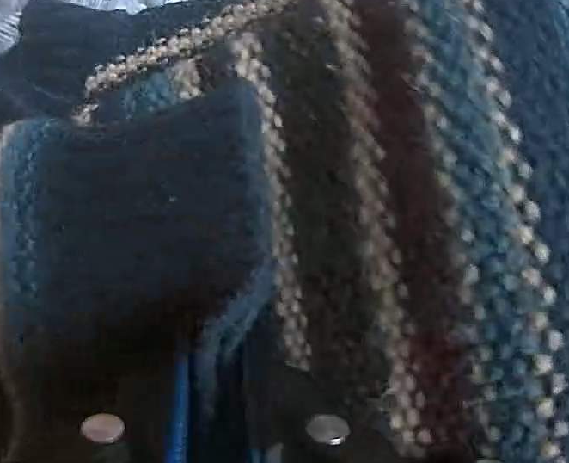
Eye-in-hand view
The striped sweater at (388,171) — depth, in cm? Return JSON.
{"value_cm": 11}
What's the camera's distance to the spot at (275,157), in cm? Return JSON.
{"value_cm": 12}
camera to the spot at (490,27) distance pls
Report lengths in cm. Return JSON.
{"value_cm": 10}
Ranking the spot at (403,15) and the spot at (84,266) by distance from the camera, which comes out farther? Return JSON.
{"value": "spot at (84,266)"}
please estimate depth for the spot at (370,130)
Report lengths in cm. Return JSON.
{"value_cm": 11}
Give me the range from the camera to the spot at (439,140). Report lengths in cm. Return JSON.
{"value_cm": 10}
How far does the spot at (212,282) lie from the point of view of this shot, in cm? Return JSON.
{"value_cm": 12}
